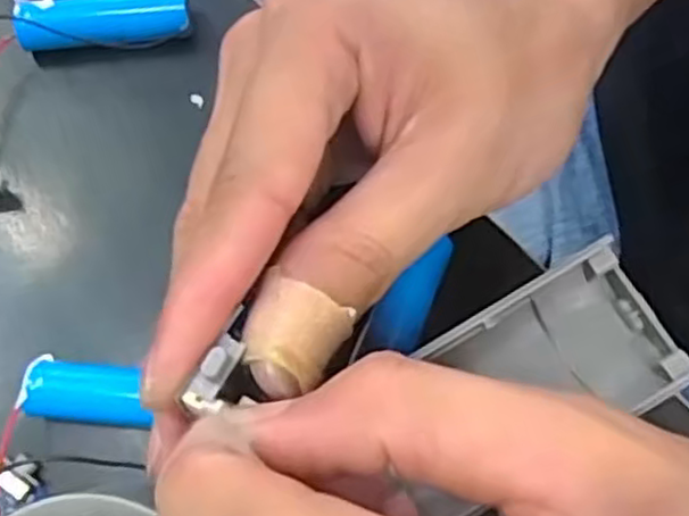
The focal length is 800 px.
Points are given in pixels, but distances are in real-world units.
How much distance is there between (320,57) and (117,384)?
9.9 centimetres

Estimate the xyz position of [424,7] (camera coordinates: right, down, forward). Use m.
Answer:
(0.016, -0.052, 0.165)

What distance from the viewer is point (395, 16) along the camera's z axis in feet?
0.528

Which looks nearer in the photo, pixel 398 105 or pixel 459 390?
pixel 459 390

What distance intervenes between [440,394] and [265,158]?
54mm

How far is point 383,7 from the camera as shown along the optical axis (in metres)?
0.159

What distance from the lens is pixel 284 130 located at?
151 mm

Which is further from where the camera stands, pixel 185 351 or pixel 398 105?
pixel 398 105

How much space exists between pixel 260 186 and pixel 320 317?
2.7cm

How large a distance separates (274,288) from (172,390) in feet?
0.088

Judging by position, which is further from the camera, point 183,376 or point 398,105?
point 398,105

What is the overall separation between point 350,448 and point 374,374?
0.013 metres

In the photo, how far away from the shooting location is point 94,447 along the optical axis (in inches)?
8.15

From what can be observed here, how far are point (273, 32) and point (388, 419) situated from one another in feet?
0.260

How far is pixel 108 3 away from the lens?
0.733 feet

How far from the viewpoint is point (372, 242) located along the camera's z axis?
0.514ft

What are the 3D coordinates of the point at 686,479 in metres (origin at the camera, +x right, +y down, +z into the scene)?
(0.049, 0.032, 0.122)

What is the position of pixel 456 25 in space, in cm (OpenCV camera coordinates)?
(2.3, -4.9, 16.7)

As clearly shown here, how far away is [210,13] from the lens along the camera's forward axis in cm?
23.8

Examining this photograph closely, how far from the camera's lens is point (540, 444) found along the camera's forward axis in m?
0.128

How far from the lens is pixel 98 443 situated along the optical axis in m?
0.207
